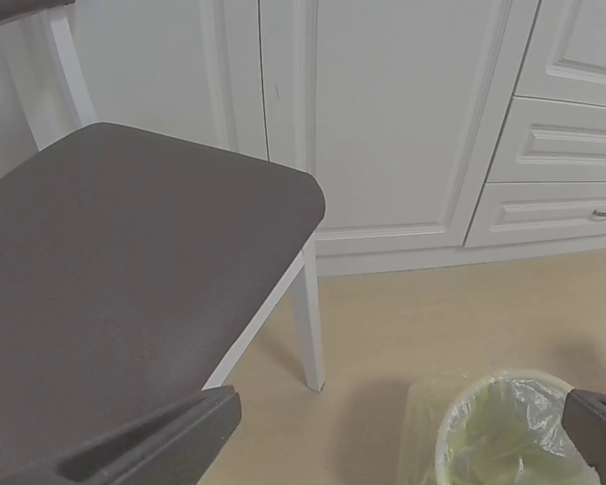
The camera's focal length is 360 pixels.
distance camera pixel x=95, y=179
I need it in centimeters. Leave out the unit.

35.7

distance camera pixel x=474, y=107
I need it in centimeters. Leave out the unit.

51.0

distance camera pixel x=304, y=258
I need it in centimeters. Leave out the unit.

38.7

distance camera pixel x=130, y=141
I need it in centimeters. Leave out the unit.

41.0

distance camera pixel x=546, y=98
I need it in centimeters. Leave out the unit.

48.5

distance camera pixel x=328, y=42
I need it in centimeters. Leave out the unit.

44.9

